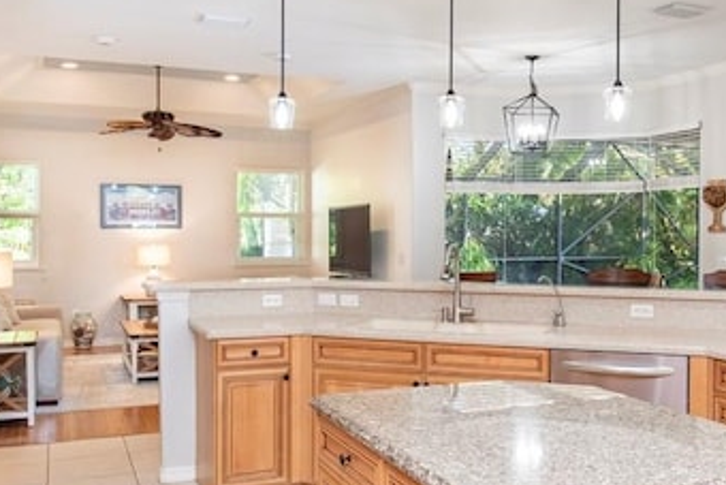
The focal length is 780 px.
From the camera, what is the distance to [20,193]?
375 inches

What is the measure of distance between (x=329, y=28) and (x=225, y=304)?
207cm

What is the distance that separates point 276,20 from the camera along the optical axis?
17.1ft

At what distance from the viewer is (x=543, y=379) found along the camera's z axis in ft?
11.7

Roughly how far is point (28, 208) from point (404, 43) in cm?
571

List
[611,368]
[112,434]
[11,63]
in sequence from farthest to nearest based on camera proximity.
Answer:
[11,63] → [112,434] → [611,368]

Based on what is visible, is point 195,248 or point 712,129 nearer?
point 712,129

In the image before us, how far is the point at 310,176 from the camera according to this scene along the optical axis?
34.3 ft

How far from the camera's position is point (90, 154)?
31.9ft

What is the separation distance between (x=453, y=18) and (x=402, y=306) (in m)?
1.92

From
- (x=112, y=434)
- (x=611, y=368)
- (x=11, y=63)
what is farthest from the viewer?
(x=11, y=63)

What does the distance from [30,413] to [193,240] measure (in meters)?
4.38

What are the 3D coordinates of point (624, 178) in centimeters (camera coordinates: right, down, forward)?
(249, -61, 726)

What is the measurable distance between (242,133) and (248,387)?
676 centimetres

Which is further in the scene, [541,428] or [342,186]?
[342,186]

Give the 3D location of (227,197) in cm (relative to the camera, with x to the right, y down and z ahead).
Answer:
(-171, -57, 1022)

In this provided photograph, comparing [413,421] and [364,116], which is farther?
[364,116]

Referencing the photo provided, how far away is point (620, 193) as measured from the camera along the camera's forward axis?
287 inches

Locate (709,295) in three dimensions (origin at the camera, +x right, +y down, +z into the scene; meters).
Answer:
(1.71, 0.26, 3.73)

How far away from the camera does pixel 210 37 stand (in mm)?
5708

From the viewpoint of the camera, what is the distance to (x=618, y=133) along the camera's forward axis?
7266 mm

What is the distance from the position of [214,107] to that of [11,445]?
16.7 ft

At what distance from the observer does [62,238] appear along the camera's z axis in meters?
9.58
